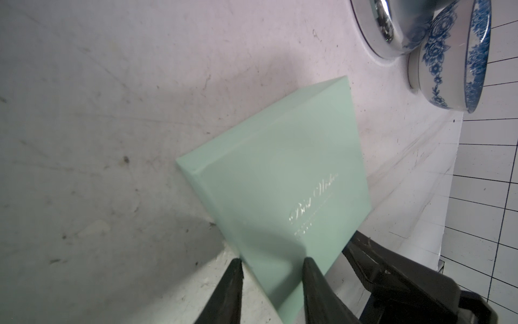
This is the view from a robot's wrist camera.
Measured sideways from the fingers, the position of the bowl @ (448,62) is 7.2 in to the right.
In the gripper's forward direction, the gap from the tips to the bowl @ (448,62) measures 5.4 in.
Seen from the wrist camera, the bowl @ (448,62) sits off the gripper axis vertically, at 3.5 in up.
